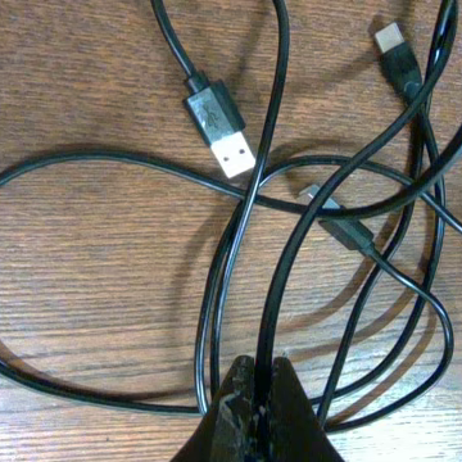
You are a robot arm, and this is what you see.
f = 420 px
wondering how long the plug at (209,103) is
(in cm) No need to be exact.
Approx. 4 cm
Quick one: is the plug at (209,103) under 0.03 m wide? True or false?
True
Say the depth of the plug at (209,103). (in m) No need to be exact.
Approx. 0.14 m
